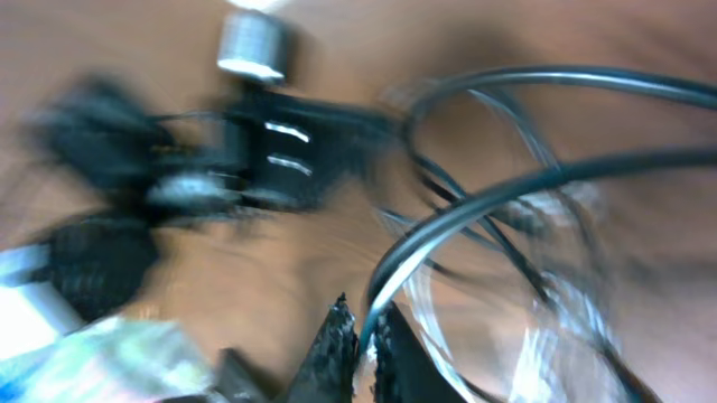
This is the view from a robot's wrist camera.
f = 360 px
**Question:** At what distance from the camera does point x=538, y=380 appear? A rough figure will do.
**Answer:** 27 centimetres

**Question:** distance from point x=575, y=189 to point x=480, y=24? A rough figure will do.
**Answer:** 21 centimetres

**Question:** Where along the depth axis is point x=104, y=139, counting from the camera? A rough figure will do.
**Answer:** 24 centimetres

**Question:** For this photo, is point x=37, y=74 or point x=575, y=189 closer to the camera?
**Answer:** point x=575, y=189

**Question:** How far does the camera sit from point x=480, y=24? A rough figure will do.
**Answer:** 39 centimetres

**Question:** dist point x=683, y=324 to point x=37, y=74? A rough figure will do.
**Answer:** 98 centimetres

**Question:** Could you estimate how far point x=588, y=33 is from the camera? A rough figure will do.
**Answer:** 30 centimetres

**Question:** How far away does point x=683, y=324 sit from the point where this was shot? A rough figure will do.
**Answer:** 22 centimetres

